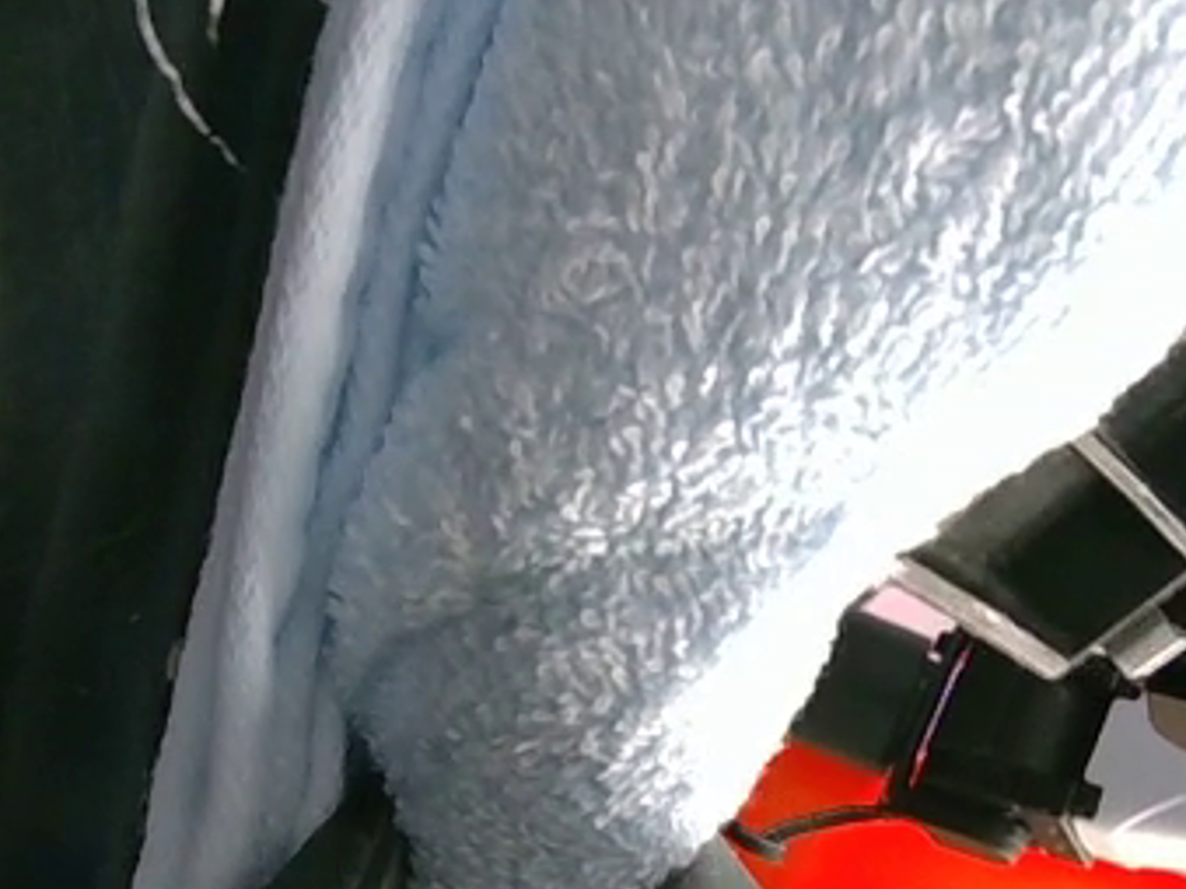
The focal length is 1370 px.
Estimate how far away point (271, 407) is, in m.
0.11
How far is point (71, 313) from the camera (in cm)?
8.6
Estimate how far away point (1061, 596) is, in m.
0.17
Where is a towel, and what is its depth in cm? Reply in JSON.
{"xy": [792, 141], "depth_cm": 8.9}
